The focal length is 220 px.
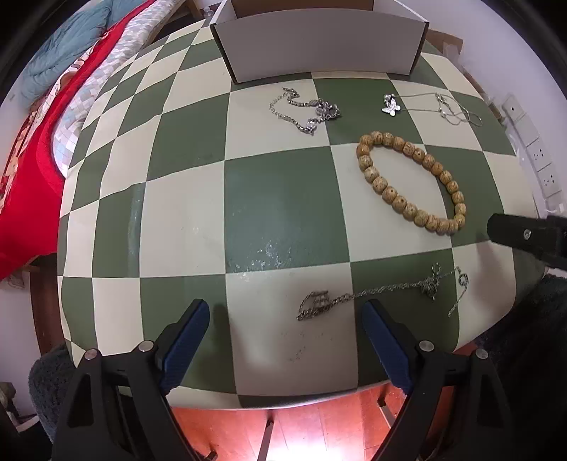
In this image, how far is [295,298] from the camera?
121 millimetres

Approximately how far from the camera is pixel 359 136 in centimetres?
13.5

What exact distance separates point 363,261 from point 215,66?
24.1 centimetres

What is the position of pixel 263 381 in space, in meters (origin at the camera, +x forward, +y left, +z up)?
(0.113, 0.013, -0.086)

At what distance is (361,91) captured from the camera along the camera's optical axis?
0.142 meters

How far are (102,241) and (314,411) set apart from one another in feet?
2.056

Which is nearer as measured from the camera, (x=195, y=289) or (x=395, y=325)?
(x=395, y=325)

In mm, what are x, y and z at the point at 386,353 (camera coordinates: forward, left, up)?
(73, -41, -45)

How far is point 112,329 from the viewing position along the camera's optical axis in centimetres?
13.2

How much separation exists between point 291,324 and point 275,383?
0.132 feet

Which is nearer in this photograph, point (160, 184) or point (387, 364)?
point (387, 364)

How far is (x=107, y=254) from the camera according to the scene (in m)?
0.144

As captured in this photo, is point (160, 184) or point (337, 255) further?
point (160, 184)

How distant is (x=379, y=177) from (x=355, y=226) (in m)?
0.036

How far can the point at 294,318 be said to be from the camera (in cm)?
11.9

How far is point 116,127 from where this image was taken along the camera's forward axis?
0.178m

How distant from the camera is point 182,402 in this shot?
11.5 cm

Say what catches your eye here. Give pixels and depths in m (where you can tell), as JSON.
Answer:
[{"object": "short silver chain bracelet", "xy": [307, 110]}, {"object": "open white cardboard box", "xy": [319, 44]}, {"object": "butterfly pendant", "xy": [390, 107], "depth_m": 0.135}]
